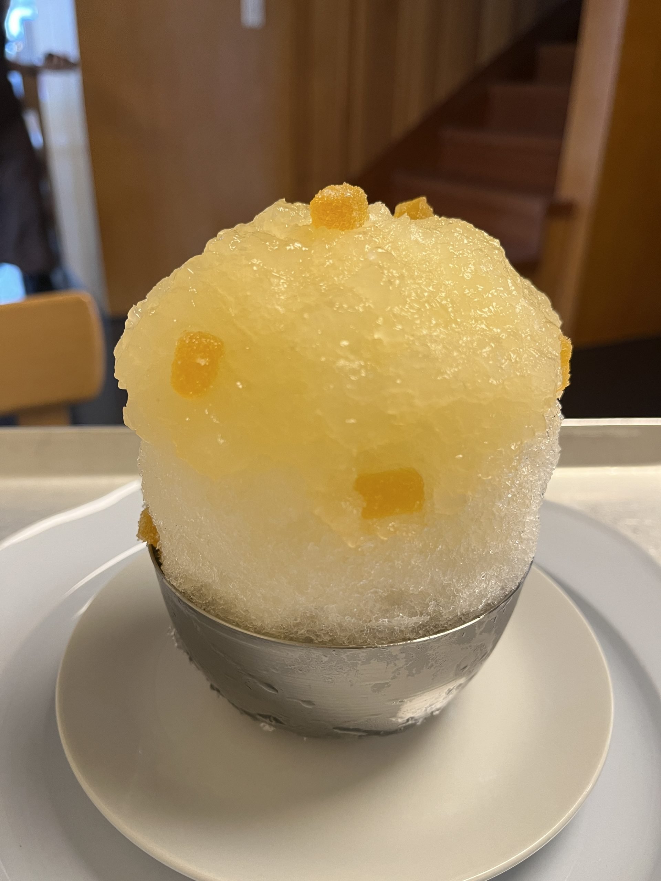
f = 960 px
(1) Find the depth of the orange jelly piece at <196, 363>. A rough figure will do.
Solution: Around 0.26 meters.
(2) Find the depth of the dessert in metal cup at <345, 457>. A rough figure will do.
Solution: Around 0.25 meters.
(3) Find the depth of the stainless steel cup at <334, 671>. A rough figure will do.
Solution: Around 0.27 meters.
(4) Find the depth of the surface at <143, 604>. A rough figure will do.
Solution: Around 0.36 meters.
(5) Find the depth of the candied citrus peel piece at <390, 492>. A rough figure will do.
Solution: Around 0.25 meters.
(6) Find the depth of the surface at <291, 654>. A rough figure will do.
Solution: Around 0.27 meters.
